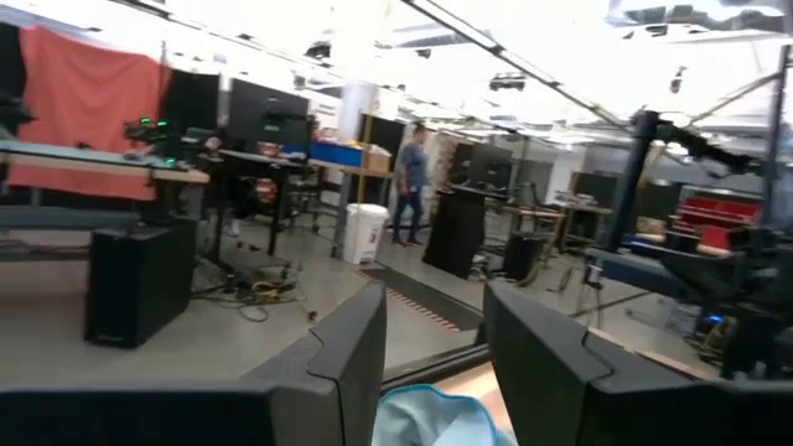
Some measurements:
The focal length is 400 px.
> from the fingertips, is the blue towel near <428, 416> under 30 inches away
Yep.
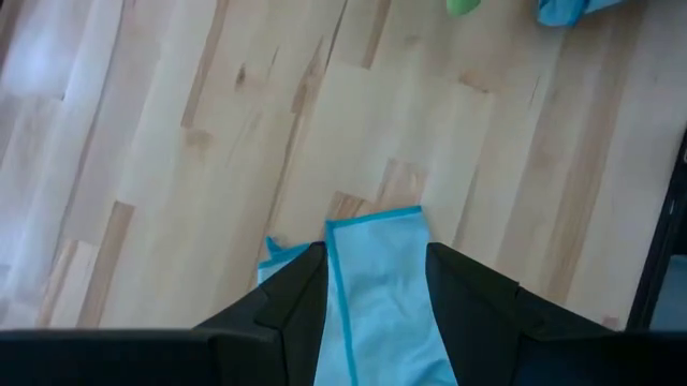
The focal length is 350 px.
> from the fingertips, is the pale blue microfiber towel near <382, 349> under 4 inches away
Nope.
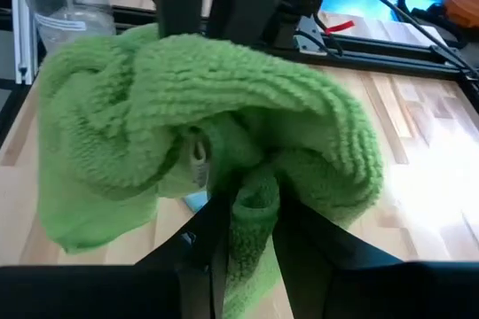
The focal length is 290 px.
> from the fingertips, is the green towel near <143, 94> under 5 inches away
Yep.
